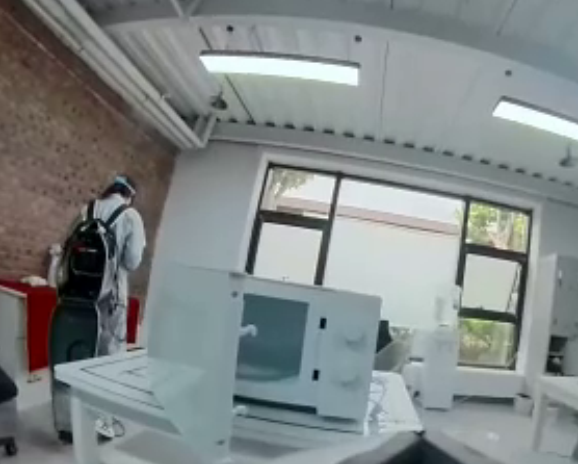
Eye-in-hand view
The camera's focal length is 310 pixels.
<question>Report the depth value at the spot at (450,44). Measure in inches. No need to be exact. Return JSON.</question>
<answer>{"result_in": 66}</answer>
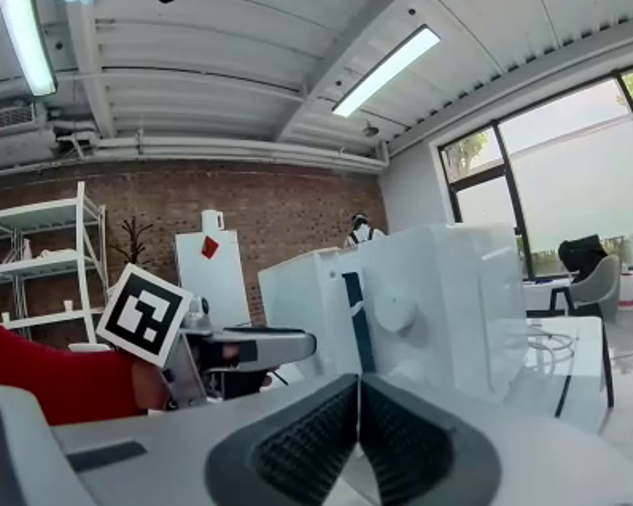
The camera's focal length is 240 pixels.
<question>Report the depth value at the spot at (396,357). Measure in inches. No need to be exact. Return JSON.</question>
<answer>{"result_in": 9}</answer>
